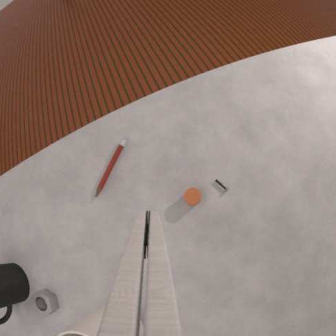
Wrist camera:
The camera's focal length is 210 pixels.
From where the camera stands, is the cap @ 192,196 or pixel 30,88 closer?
the cap @ 192,196

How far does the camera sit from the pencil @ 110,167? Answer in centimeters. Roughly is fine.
28cm

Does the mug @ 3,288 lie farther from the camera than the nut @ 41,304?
no

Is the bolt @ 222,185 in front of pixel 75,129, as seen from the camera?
yes

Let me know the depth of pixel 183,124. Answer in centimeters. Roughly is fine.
29cm

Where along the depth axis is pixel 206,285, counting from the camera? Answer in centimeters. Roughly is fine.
23cm

